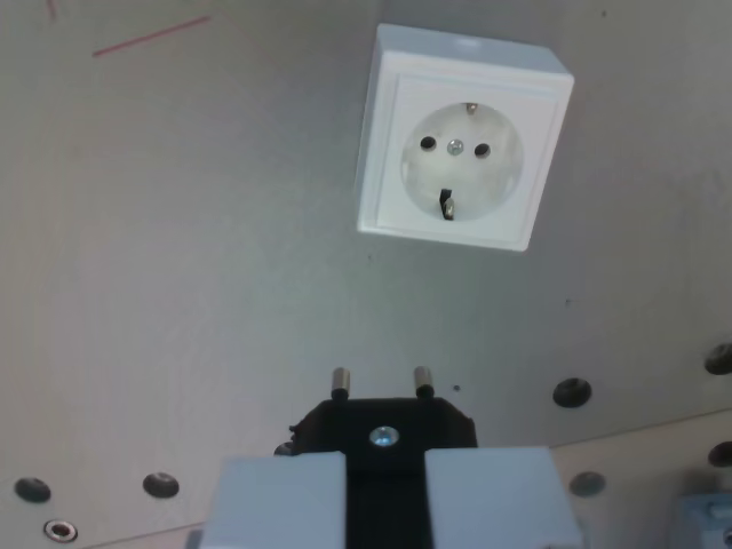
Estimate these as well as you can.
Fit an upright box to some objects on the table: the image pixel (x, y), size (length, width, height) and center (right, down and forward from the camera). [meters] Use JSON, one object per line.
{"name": "white power socket", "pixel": [460, 134], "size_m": [0.061, 0.060, 0.053], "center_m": [0.029, -0.050, 0.246]}

